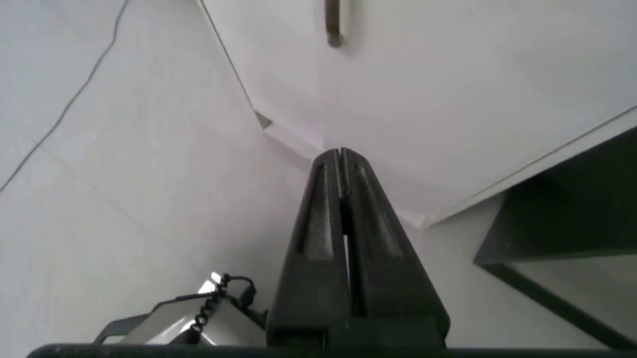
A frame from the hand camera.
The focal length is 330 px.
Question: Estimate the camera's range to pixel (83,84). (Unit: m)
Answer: Looks like 1.059 m.

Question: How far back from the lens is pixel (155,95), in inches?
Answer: It's roughly 39.9 in from the lens.

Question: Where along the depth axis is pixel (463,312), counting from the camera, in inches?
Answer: Maybe 30.1 in.

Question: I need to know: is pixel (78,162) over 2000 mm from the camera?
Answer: no

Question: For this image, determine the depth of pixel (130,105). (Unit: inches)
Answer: Estimated at 39.9 in.

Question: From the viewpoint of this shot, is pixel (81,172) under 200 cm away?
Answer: yes

